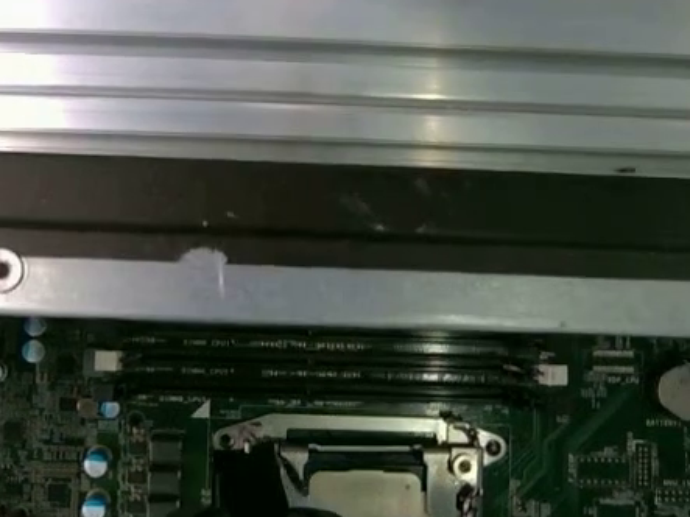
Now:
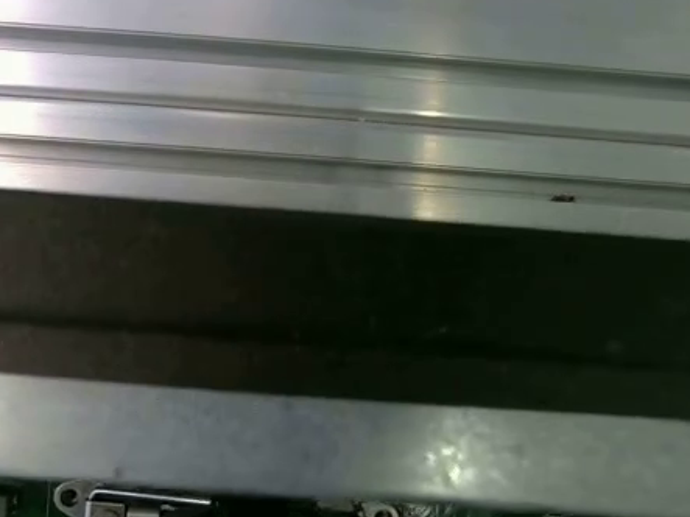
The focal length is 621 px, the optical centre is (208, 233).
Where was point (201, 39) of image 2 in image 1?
[303, 41]
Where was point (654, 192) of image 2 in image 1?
out of view
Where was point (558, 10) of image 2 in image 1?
[615, 2]
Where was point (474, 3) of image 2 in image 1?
[540, 0]
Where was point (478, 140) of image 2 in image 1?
[548, 121]
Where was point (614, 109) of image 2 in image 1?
[666, 88]
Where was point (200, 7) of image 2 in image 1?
[301, 12]
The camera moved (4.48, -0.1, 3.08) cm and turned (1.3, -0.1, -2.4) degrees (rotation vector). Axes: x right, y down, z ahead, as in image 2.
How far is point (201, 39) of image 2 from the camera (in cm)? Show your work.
In image 1: (303, 41)
Lens distortion: small
Without the rotation = (303, 41) rotated by (-1.3, 0.1, 2.4) degrees = (311, 60)
Shift in x = 311 − 201 = 110 px
Pixels from centre = 311 − 208 = 103 px
Depth = (focal length × move right − pixels from centre × move ahead) / shift = (621 × 4.48 − 103 × 3.08) / 110 = (2782.08 − 317.24) / 110 = 2464.84 / 110 = 22.4 cm
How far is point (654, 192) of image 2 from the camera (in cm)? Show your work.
In image 1: out of view, so can't triangulate
Estimated depth ≈ 22.5 cm
